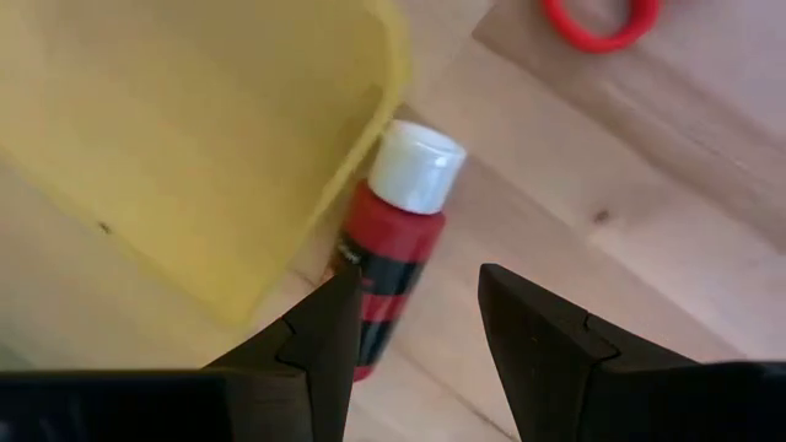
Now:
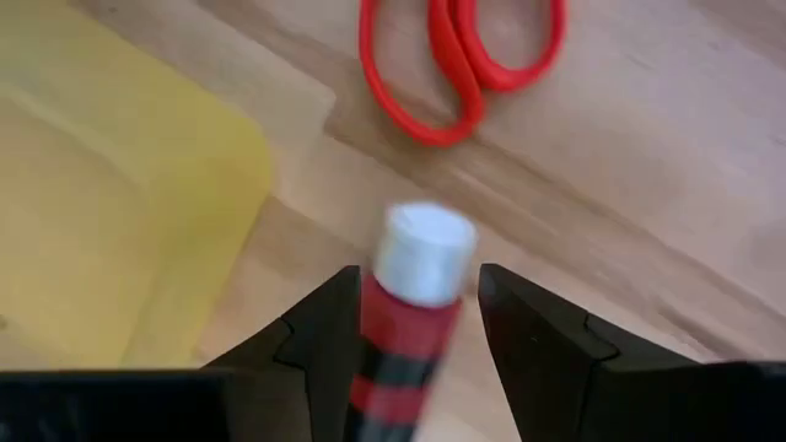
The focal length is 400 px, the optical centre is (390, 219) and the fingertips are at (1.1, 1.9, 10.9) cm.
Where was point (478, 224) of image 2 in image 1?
[620, 146]
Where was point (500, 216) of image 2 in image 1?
[649, 138]
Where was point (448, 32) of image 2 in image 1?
out of view
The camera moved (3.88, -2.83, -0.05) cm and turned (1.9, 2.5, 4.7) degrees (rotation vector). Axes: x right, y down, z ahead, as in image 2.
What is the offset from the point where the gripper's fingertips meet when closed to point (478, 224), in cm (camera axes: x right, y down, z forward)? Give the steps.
Same point in image 1: (620, 146)
Lens distortion: small
Without the rotation = (620, 146) rotated by (-1.9, -2.5, -4.7) degrees = (590, 144)
Parallax in x = 590 - 478 = 112 px
Pixels from centre = 590 - 390 = 200 px
Depth = (focal length * move right - pixels from centre * move ahead) / parallax = (400 * 3.88 - 200 * (-0.05)) / 112 = (1552 - (-10)) / 112 = 1562 / 112 = 13.9 cm
Right of the camera = (x - centre x) * depth / focal length = (478 - 390) * 13.9 / 400 = 3.1 cm
Down from the camera = (y - centre y) * depth / focal length = (224 - 219) * 13.9 / 400 = 0.2 cm
From the fingertips = (right, down, depth) - fingertips = (3.1, 0.2, 13.9) - (1.1, 1.9, 10.9) = (2.0, -1.7, 3.0) cm
Between the fingers? no
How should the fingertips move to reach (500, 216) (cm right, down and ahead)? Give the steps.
Same point in image 1: (649, 138)
Lens distortion: small
Without the rotation = (649, 138) rotated by (-1.9, -2.5, -4.7) degrees = (617, 134)
Parallax in x = 617 - 500 = 117 px
Pixels from centre = 617 - 390 = 227 px
Depth = (focal length * move right - pixels from centre * move ahead) / parallax = (400 * 3.88 - 227 * (-0.05)) / 117 = (1552 - (-11.35)) / 117 = 1563.35 / 117 = 13.4 cm
Right of the camera = (x - centre x) * depth / focal length = (500 - 390) * 13.4 / 400 = 3.7 cm
Down from the camera = (y - centre y) * depth / focal length = (216 - 219) * 13.4 / 400 = -0.1 cm
From the fingertips = (right, down, depth) - fingertips = (3.7, -0.1, 13.4) - (1.1, 1.9, 10.9) = (2.6, -2.0, 2.5) cm
Between the fingers? no
